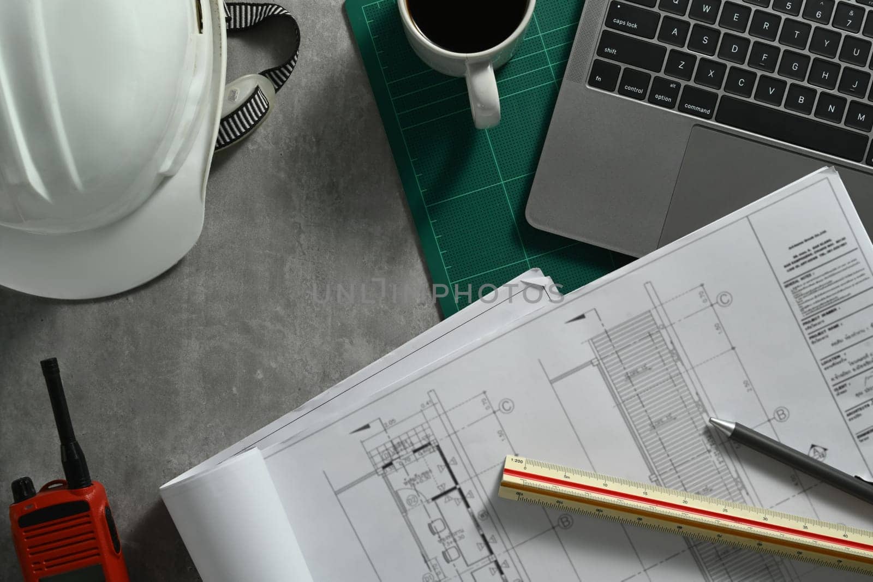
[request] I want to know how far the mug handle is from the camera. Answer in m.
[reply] 0.475 meters.
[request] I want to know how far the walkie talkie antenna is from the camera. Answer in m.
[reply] 0.504 meters.
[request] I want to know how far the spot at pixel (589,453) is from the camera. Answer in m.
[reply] 0.509 meters.
